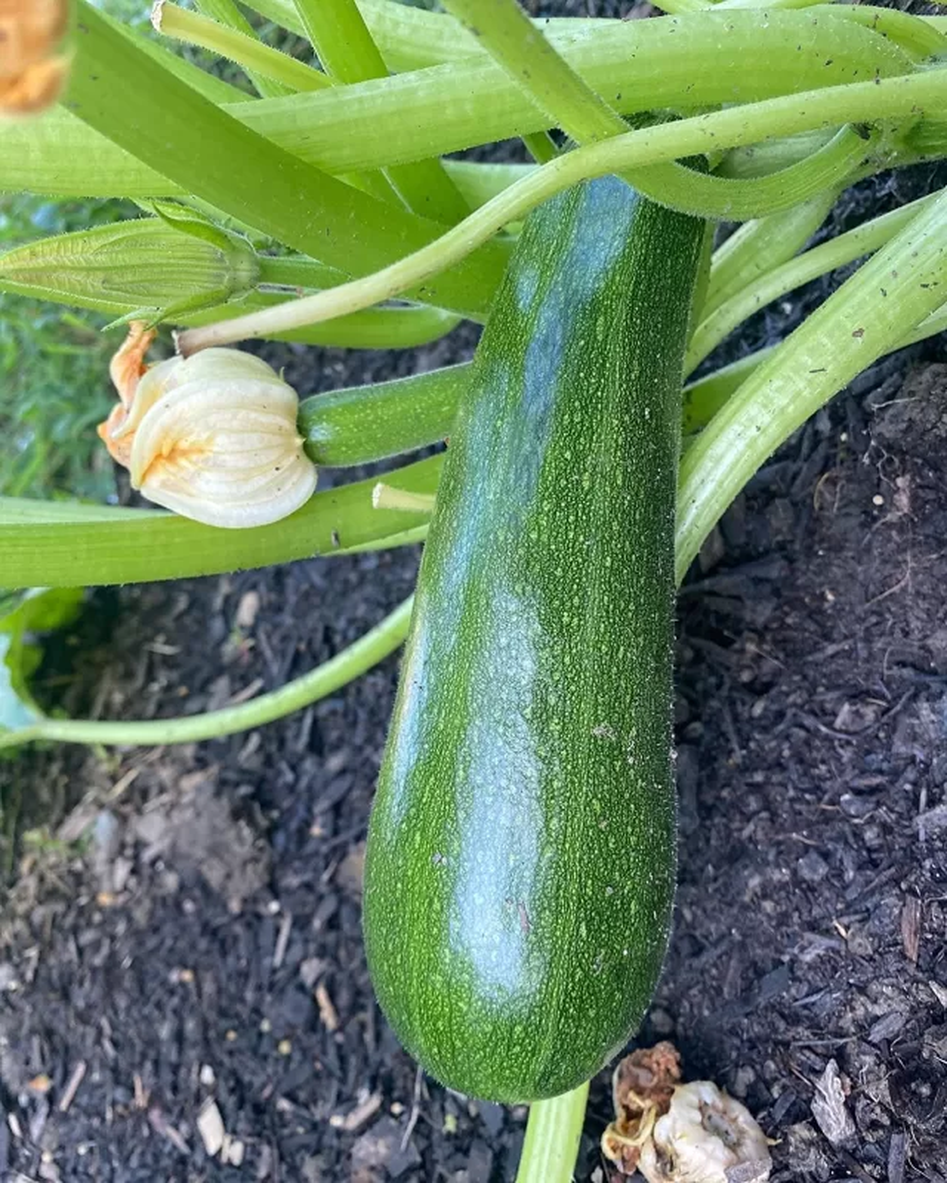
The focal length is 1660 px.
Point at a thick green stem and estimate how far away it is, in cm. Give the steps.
Position in the image: (481, 104)
Edge pixels: (0, 170), (888, 45)
Span in pixels = √((888 − 0)² + (170 − 45)²) = 897 px
True span ≈ 24.0 cm
Distance from the camera = focal length × true span / span in pixels = 1660 × 24.0 / 897 = 44.4 cm
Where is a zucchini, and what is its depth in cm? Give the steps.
Position in the image: (542, 673)
Edge pixels: (490, 1095), (608, 178)
Span in pixels = √((608 − 490)² + (1095 − 178)²) = 925 px
True span ≈ 27.2 cm
Distance from the camera = focal length × true span / span in pixels = 1660 × 27.2 / 925 = 48.8 cm
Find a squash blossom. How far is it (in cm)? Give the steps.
Position in the image: (209, 435)
Edge pixels: (111, 370), (307, 500)
Span in pixels = √((307 − 111)² + (500 − 370)²) = 235 px
True span ≈ 7.2 cm
Distance from the camera = focal length × true span / span in pixels = 1660 × 7.2 / 235 = 50.9 cm
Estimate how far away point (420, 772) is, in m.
0.492
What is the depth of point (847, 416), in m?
0.567
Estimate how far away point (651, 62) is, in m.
0.446
